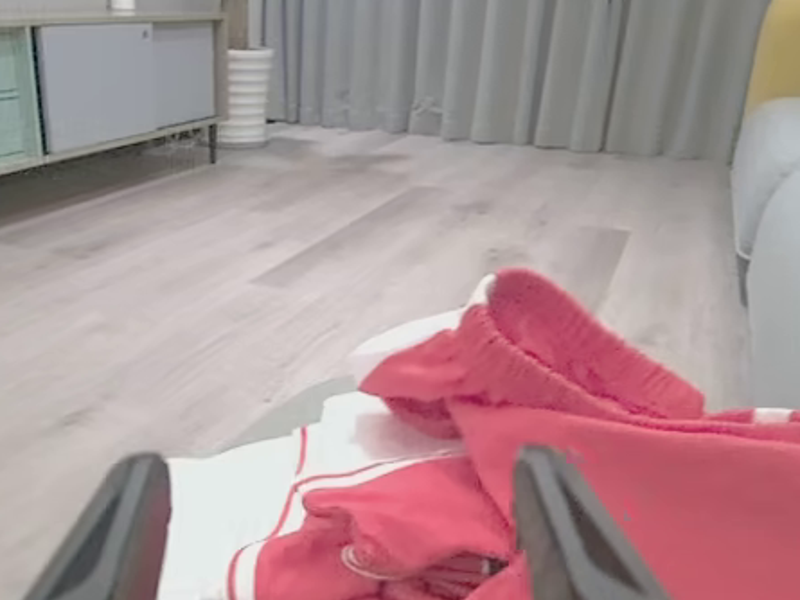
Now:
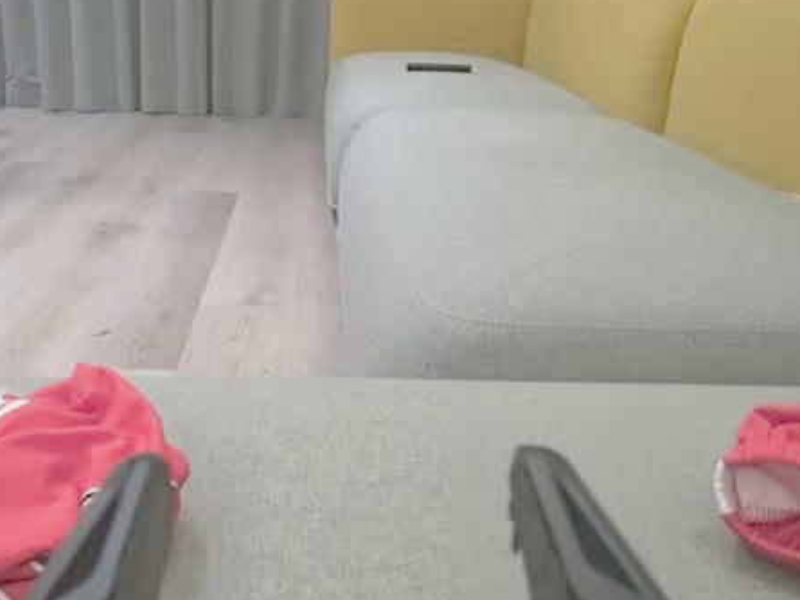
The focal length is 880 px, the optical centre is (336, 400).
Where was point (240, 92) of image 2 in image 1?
[638, 131]
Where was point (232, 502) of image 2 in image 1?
hidden
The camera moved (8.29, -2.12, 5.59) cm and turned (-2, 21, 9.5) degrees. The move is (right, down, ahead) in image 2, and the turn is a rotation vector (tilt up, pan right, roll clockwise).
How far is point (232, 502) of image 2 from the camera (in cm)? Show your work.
Same point in image 1: hidden, so can't triangulate
Depth ≈ 37.8 cm
